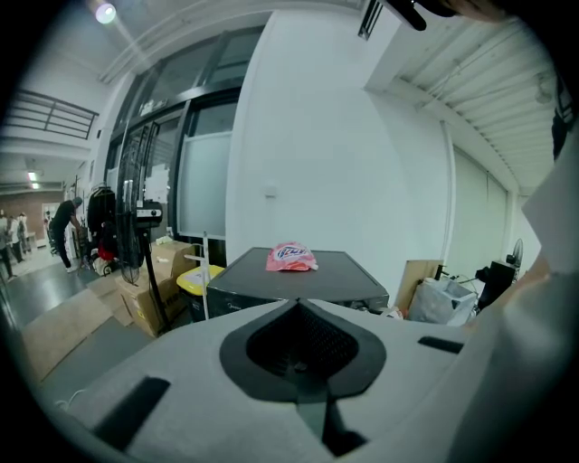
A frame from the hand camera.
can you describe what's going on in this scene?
it's an indoor space with high white walls and tall dark-framed windows, seen through a wide fisheye lens. a pink package sits on a dark surface in the middle, with cardboard boxes and a stand off to the left. a few people are in the background on the far left.

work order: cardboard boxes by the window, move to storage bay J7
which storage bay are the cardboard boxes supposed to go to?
they're supposed to go to storage bay J7.

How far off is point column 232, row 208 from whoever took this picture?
1.043 m

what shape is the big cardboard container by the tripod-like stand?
boxy, like a rectangular block

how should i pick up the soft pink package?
gently, without squeezing hard

